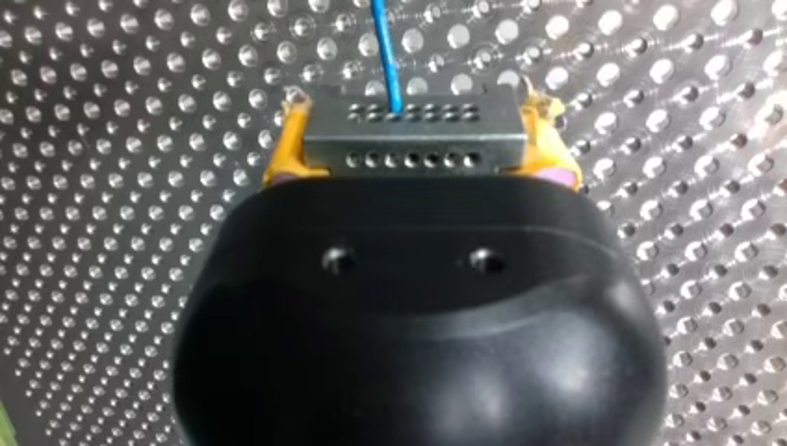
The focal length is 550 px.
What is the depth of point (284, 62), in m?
0.262
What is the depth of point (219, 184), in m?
0.302
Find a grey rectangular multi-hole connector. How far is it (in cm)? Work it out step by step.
Pixel: (455, 134)
Edge pixels: (304, 139), (523, 129)
Apparent size = sqrt((523 - 304)**2 + (139 - 129)**2) = 219 px
True size ~ 4.8 cm
Depth = focal length * true size / apparent size = 550 * 4.8 / 219 = 12.1 cm
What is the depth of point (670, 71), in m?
0.223
